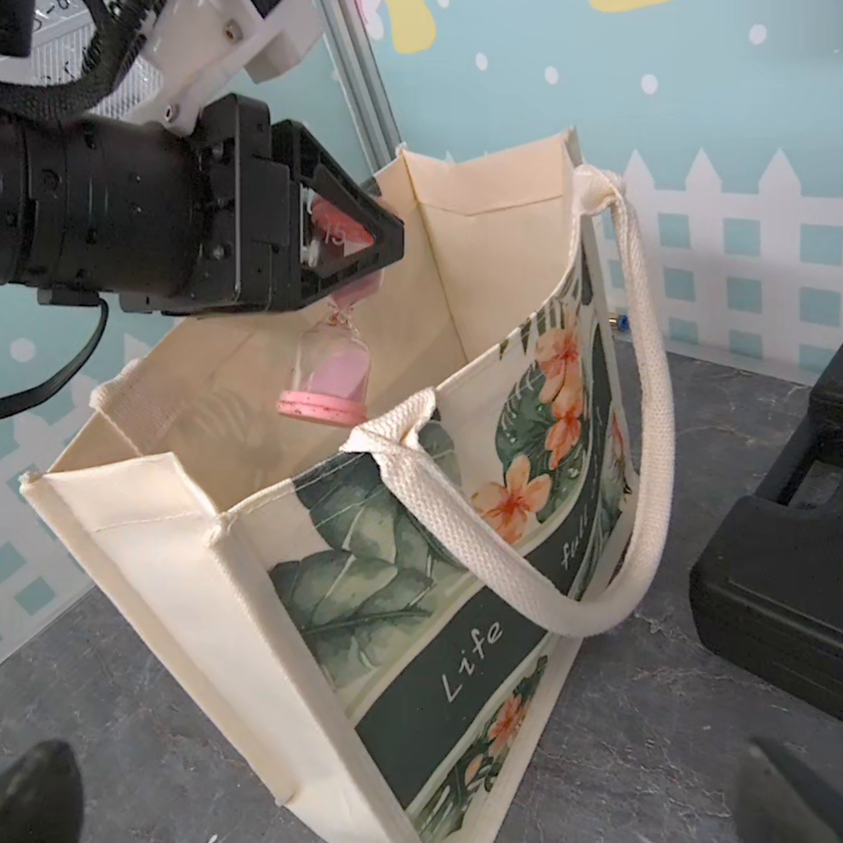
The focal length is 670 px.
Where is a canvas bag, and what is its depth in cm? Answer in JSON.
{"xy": [361, 586], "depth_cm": 25.1}
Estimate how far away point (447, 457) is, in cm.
24.3
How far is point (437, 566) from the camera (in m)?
0.274
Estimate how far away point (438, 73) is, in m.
0.698
